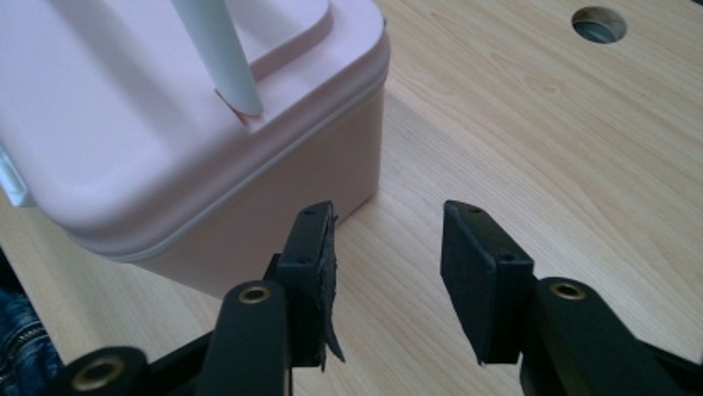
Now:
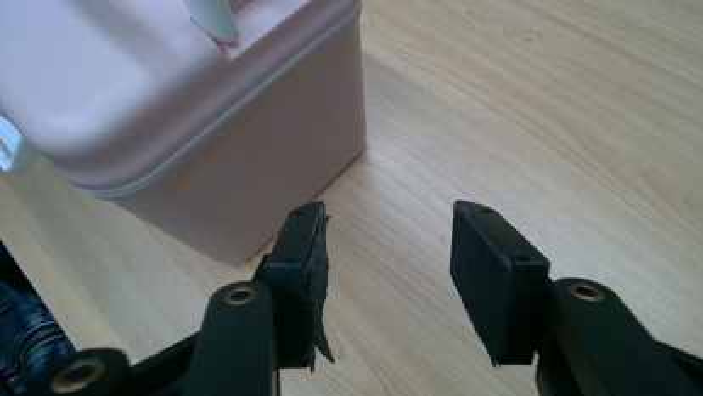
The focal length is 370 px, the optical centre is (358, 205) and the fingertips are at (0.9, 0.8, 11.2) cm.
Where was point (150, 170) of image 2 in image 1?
[167, 238]
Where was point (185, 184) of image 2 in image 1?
[201, 244]
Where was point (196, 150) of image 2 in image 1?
[211, 217]
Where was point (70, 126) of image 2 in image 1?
[88, 199]
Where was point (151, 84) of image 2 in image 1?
[171, 159]
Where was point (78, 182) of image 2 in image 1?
[97, 250]
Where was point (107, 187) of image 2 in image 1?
[126, 253]
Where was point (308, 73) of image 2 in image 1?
[328, 138]
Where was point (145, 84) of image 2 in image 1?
[164, 160]
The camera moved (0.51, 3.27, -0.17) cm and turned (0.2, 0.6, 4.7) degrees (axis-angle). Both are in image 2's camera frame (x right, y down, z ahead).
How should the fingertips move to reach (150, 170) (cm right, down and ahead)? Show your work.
Match in image 1: (167, 238)
Lens distortion: small
Corrected for the turn = (167, 238) rotated by (-0.2, -0.6, -4.7) degrees = (165, 255)
Disparity in y = 255 - 170 = 85 px
Pixels from centre = 255 - 205 = 50 px
Depth = (focal length * move down - pixels from centre * move ahead) / disparity = (370 * 3.27 - 50 * (-0.17)) / 85 = (1209.9 - (-8.5)) / 85 = 1218.4 / 85 = 14.3 cm
Right of the camera = (x - centre x) * depth / focal length = (150 - 358) * 14.3 / 370 = -8.0 cm
Down from the camera = (y - centre y) * depth / focal length = (170 - 205) * 14.3 / 370 = -1.4 cm
Offset = (right, down, depth) - fingertips = (-8.0, -1.4, 14.3) - (0.9, 0.8, 11.2) = (-8.9, -2.2, 3.1) cm
Between the fingers? no
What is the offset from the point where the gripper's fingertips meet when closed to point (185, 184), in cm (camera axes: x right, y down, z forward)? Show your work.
Match in image 1: (201, 244)
Lens distortion: small
Corrected for the turn = (201, 244) rotated by (-0.2, -0.6, -4.7) degrees = (200, 258)
Disparity in y = 258 - 184 = 74 px
Pixels from centre = 258 - 205 = 53 px
Depth = (focal length * move down - pixels from centre * move ahead) / disparity = (370 * 3.27 - 53 * (-0.17)) / 74 = (1209.9 - (-9.01)) / 74 = 1218.91 / 74 = 16.5 cm
Right of the camera = (x - centre x) * depth / focal length = (185 - 358) * 16.5 / 370 = -7.7 cm
Down from the camera = (y - centre y) * depth / focal length = (184 - 205) * 16.5 / 370 = -0.9 cm
Offset = (right, down, depth) - fingertips = (-7.7, -0.9, 16.5) - (0.9, 0.8, 11.2) = (-8.6, -1.7, 5.3) cm
Between the fingers? no
